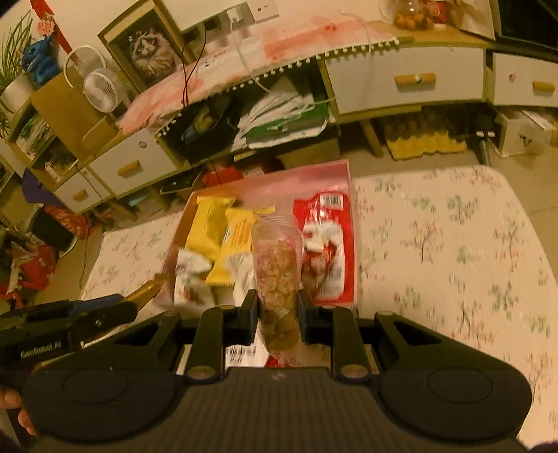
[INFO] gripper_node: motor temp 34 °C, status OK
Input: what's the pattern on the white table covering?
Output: small repeating pinkish motifs
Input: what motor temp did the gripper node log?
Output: 34 °C
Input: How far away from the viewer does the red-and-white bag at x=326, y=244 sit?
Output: About 10.6 inches
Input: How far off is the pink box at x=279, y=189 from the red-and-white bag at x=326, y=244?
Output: About 5.8 inches
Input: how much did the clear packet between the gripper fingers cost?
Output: can't tell from the photo
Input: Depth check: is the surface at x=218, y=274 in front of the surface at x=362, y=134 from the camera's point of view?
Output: Yes
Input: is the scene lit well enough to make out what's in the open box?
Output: Yes, the light is good enough to see the colored packets in it.
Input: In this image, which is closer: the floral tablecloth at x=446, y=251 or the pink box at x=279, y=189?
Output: The floral tablecloth
